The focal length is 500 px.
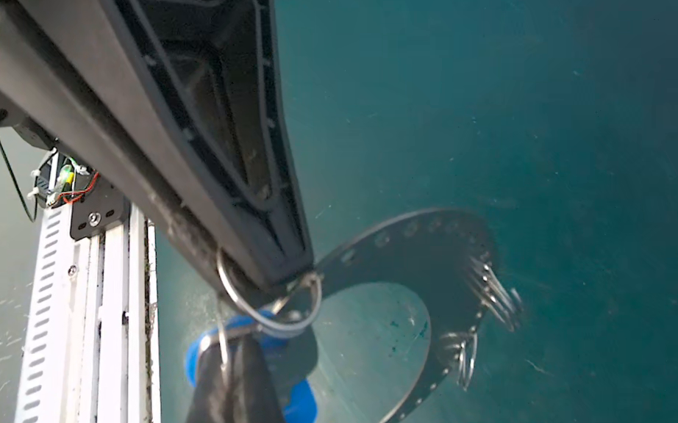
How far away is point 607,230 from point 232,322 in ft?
1.032

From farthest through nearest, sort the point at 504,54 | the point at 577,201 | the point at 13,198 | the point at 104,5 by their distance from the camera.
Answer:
the point at 13,198, the point at 504,54, the point at 577,201, the point at 104,5

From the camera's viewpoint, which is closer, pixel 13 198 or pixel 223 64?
pixel 223 64

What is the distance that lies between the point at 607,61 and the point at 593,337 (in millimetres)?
183

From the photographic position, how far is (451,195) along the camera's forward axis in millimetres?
394

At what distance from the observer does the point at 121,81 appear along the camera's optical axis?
0.276 ft

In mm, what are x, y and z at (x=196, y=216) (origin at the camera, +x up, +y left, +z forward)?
(-1, 27, 94)

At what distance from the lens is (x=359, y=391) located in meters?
0.362

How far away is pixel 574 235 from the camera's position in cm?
36.2

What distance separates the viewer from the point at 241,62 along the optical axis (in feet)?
0.378

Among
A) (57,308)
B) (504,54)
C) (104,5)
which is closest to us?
(104,5)

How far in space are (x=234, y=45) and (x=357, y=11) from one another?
0.408 m

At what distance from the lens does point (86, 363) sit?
1.401ft

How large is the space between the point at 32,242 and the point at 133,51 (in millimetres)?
518

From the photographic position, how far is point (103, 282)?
458 mm

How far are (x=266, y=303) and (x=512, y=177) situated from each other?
0.316m

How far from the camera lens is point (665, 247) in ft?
1.137

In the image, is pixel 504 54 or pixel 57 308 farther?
pixel 57 308

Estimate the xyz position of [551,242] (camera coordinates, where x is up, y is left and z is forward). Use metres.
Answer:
(-0.013, -0.128, 0.364)

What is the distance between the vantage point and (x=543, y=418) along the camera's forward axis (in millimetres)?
333

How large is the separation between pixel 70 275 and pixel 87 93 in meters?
0.441

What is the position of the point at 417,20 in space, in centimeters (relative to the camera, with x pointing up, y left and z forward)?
(16.7, -7.2, 46.5)
